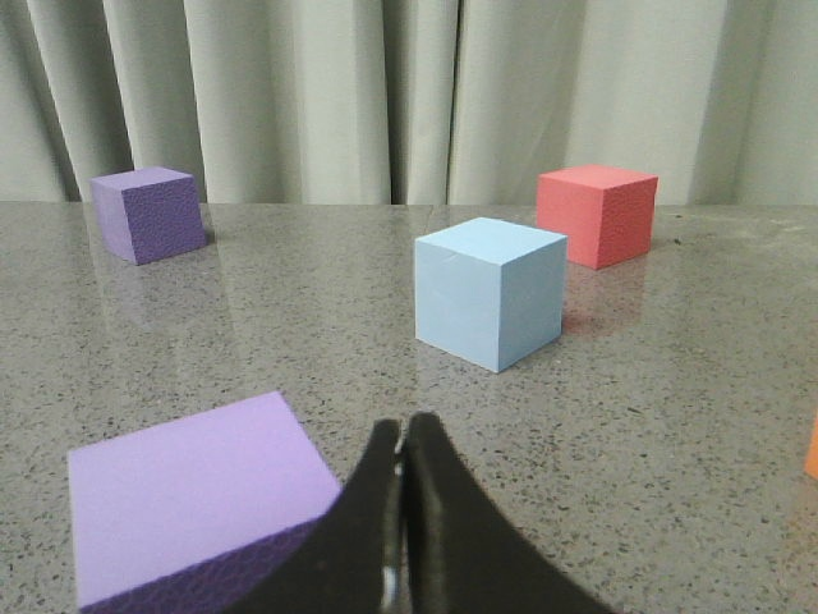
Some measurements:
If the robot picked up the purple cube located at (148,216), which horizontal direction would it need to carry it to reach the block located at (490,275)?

right

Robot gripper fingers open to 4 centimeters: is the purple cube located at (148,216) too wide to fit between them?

yes

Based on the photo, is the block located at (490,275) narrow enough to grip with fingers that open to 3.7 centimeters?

no

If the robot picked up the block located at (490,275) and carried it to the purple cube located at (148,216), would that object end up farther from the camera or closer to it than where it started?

farther

